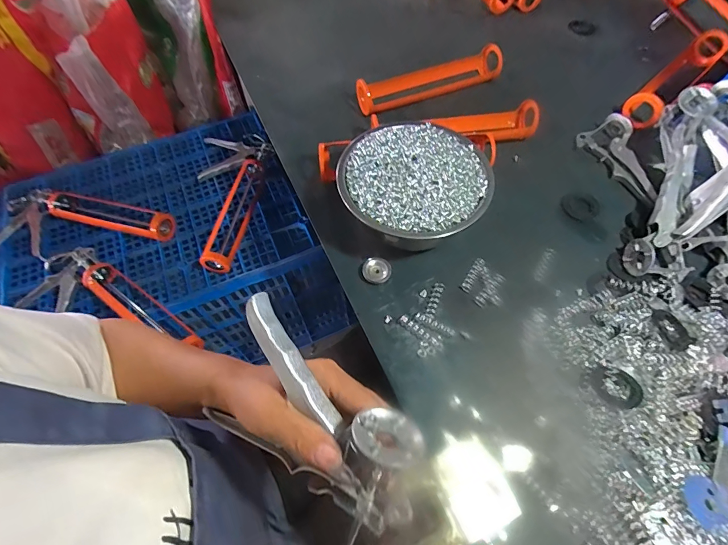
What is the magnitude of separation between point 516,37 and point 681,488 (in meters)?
0.751

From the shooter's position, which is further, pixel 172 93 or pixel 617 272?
pixel 172 93

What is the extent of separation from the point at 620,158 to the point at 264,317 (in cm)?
56.5

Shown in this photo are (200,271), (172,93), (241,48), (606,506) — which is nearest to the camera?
(606,506)

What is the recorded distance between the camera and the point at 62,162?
91.3 centimetres

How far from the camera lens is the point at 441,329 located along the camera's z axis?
0.438 metres

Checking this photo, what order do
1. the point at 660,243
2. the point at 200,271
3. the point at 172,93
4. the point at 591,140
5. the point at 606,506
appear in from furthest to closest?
the point at 172,93 → the point at 200,271 → the point at 591,140 → the point at 660,243 → the point at 606,506

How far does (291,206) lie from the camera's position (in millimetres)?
792

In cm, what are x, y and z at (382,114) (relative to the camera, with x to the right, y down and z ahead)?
(3.0, -25.6, 61.4)

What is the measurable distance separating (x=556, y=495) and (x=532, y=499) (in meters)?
0.022

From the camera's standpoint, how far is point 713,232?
1.520ft

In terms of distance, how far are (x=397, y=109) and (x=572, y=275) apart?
37.1 cm

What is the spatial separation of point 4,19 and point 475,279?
1072 millimetres

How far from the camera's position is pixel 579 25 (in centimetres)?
74.0

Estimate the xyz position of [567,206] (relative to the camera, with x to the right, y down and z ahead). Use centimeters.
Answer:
(28.2, -9.2, 52.6)

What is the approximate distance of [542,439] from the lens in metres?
0.379

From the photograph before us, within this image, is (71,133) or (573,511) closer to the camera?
(573,511)

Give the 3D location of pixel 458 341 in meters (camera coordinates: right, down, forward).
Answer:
(0.108, 0.078, 0.431)

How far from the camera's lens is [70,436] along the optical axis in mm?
225

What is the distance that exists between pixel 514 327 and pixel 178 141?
0.844 meters

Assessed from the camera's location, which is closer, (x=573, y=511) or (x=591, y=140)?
(x=573, y=511)

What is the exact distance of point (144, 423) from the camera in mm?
274

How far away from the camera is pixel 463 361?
419 millimetres
